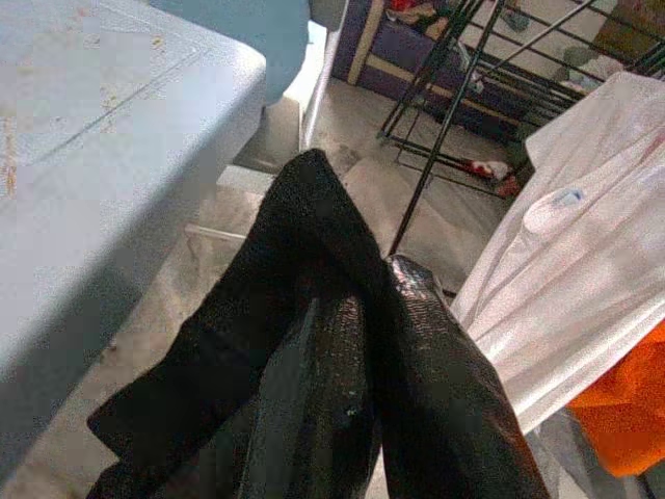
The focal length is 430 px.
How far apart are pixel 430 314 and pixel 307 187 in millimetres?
34

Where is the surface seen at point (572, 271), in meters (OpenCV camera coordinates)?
(0.316, 0.031, 0.553)

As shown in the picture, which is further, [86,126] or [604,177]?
[604,177]

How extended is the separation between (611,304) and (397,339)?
544mm

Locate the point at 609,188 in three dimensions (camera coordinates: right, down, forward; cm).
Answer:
(37.9, -8.2, 57.2)

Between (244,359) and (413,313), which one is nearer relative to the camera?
(413,313)

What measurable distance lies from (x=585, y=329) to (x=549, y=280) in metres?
0.082

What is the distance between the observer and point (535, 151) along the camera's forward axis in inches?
30.67

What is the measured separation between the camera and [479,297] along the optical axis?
71.8cm

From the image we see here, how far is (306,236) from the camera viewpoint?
8.6cm

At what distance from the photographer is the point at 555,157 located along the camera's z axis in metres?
0.710

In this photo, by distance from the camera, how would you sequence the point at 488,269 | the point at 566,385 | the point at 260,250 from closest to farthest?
the point at 260,250
the point at 566,385
the point at 488,269

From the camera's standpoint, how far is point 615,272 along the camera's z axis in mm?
510

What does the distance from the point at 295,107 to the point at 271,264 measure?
765 mm

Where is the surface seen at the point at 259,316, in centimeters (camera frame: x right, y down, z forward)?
(-1.9, 1.7, 10.6)

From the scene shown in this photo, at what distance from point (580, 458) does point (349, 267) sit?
1.143 meters

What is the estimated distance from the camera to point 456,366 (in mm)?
61

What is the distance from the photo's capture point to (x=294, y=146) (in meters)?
0.745

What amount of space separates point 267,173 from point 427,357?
622mm

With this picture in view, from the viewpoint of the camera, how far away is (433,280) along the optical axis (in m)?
0.080

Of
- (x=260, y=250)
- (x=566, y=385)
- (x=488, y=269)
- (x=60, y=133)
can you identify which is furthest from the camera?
(x=488, y=269)

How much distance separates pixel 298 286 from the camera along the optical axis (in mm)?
77

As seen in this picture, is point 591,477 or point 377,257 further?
point 591,477
